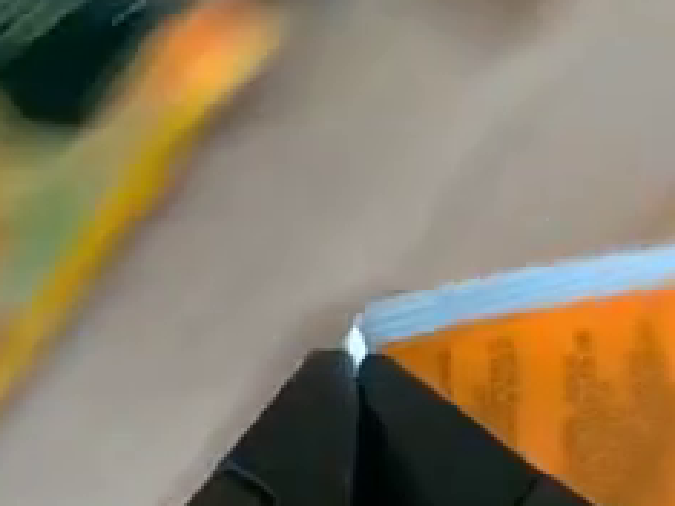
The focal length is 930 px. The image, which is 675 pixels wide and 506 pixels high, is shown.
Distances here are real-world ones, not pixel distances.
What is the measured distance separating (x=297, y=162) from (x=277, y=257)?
0.045ft

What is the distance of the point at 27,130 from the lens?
11.6cm

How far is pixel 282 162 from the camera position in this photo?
0.422 feet

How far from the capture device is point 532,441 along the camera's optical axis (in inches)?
5.41

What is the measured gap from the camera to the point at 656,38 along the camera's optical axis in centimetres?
14.0

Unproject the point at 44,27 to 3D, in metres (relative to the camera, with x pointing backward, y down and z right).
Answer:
(-0.114, -0.028, -0.037)

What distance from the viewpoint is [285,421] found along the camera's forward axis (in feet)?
0.28

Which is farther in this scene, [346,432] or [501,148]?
[501,148]

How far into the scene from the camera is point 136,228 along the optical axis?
12.5 centimetres

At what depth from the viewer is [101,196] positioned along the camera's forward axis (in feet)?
0.40

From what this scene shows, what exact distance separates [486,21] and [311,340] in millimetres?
52

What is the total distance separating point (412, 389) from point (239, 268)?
0.04 meters

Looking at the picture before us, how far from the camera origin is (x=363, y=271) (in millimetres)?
135

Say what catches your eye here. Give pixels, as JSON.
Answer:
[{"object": "orange tea sachet", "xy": [644, 392]}]

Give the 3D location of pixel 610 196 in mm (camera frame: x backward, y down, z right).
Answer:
(-143, -9, 41)

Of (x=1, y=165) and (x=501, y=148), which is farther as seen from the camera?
(x=501, y=148)

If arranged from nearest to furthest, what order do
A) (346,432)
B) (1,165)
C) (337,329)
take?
(346,432), (1,165), (337,329)
